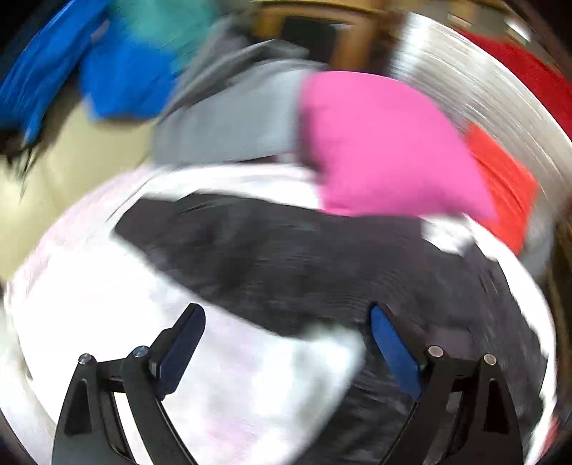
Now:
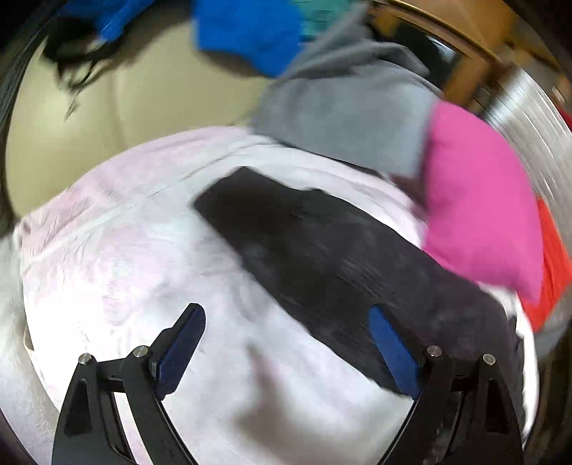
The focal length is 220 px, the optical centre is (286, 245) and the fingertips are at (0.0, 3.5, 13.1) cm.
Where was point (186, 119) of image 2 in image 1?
[101, 175]
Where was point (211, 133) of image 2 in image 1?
[122, 179]
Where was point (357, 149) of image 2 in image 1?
[237, 147]
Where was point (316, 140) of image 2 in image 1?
[202, 152]
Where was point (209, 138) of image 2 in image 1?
[122, 184]
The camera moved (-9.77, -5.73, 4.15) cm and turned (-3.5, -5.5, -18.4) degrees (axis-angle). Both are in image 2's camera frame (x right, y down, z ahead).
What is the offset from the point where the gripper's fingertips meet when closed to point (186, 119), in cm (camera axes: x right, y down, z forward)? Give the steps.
Match in image 1: (101, 175)
Lens distortion: too large to triangulate
Depth by eye ≈ 23.0 cm
Right of the camera ≈ -13.0 cm
Down from the camera ≈ -16.4 cm
Offset = (right, down, depth) − fingertips = (-13.0, -16.4, 23.0) − (0.0, 3.5, 13.1) = (-13.0, -19.9, 9.9) cm
If I closed now, would that point be between the fingertips? no
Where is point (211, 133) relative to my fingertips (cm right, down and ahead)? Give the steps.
Match in image 1: (122, 179)
Lens distortion: too large to triangulate
Depth by eye ≈ 26.3 cm
Right of the camera ≈ -10.3 cm
Down from the camera ≈ -15.4 cm
Offset = (right, down, depth) − fingertips = (-10.3, -15.4, 26.3) − (0.0, 3.5, 13.1) = (-10.3, -18.9, 13.2) cm
If I closed now, would that point be between the fingertips? no
